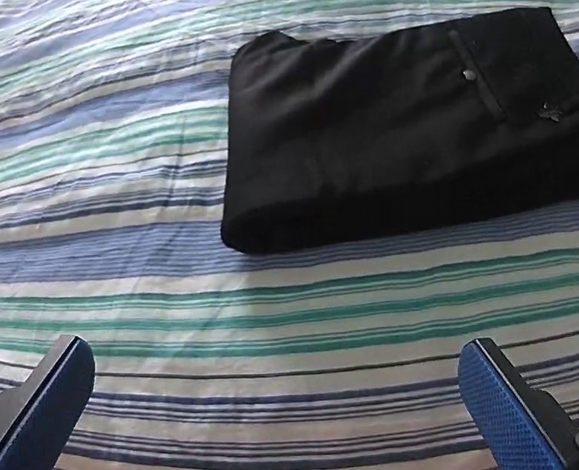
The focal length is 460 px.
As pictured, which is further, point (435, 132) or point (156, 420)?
point (435, 132)

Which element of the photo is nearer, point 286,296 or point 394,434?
point 394,434

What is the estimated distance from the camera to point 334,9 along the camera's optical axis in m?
0.492

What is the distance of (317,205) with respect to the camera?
0.309 m

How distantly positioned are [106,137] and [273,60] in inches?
7.42

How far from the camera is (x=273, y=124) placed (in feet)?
1.160

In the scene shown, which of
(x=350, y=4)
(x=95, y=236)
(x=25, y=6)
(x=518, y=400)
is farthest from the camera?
(x=25, y=6)

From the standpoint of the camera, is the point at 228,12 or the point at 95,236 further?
the point at 228,12

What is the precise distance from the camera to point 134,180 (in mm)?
386

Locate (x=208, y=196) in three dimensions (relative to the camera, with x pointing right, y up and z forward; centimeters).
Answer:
(-6.4, 3.1, 35.9)

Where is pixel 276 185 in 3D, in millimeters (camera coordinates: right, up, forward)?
(-9, 35, 322)

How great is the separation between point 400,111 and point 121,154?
0.259 meters

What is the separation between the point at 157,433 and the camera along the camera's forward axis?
257 millimetres

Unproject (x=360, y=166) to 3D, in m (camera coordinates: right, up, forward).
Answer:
(0.050, 0.048, 0.316)

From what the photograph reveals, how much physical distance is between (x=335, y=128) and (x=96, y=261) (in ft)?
0.705

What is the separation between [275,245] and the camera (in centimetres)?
31.4

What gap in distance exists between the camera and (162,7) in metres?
0.583

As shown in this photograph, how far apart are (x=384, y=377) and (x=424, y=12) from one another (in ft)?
1.354

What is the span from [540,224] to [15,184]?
49.6cm

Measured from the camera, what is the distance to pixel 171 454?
0.251 metres

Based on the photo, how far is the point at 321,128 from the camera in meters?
0.340

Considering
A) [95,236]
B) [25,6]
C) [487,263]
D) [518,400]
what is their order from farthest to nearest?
[25,6] → [95,236] → [487,263] → [518,400]

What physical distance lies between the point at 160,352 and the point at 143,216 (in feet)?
0.414
